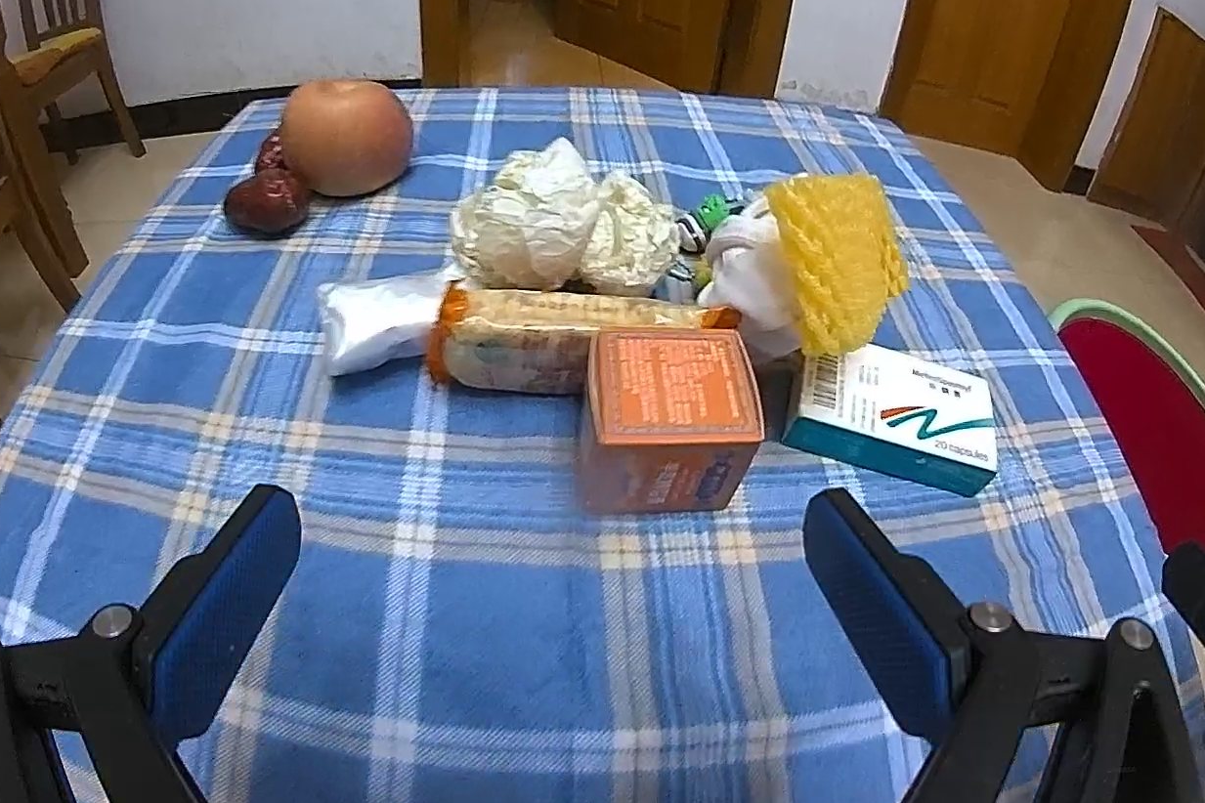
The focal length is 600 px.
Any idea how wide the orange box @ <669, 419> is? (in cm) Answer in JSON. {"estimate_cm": 5}
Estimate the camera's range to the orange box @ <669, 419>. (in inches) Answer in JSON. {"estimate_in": 7}
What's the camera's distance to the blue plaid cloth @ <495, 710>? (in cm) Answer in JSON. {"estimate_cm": 14}
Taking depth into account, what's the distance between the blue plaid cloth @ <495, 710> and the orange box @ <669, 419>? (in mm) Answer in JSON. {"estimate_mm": 97}
